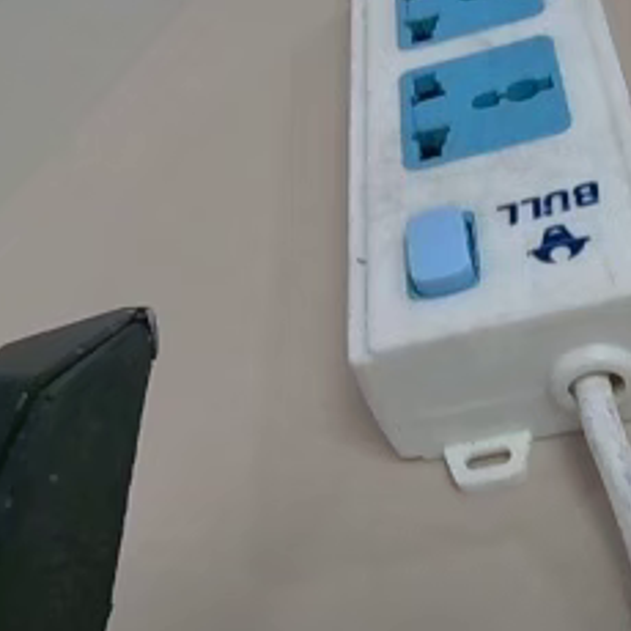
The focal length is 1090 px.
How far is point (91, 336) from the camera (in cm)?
9.0
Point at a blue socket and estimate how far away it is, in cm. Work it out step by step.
Location: (484, 108)
Endpoints: (402, 122), (562, 83)
Size in the image = sqrt((562 - 402)^2 + (122 - 83)^2) = 165 px
Real size: about 3.2 cm
Distance = focal length * real size / size in the image = 1090 * 3.2 / 165 = 21.1 cm
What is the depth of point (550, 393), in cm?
18.7
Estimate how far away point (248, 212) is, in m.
0.269
